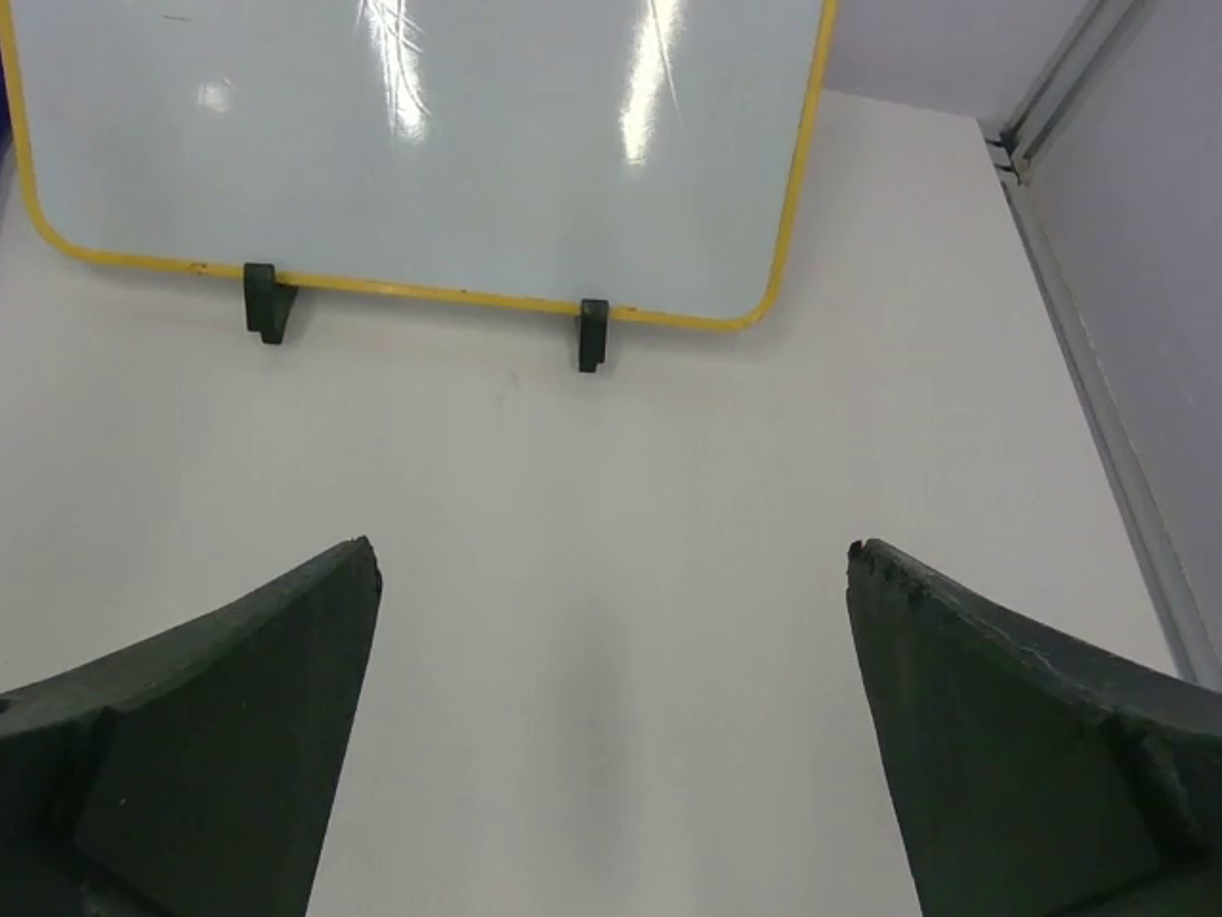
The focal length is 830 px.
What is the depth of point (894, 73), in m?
0.616
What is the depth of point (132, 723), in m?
0.075
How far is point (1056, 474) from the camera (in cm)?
44.7
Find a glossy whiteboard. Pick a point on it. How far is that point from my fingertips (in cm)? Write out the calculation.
Where the fingertips would meet: pixel (609, 554), depth ≈ 15.0 cm
Glossy whiteboard: pixel (524, 153), depth ≈ 37.5 cm
Ahead = object depth − fingertip depth = 37.5 − 15.0 = 22.5 cm
Right of the fingertips ≈ -4.1 cm
Down from the fingertips ≈ -15.7 cm
Total distance = √(ahead² + right² + down²) = √(22.5² + (-4.1)² + (-15.7)²) = 27.7 cm
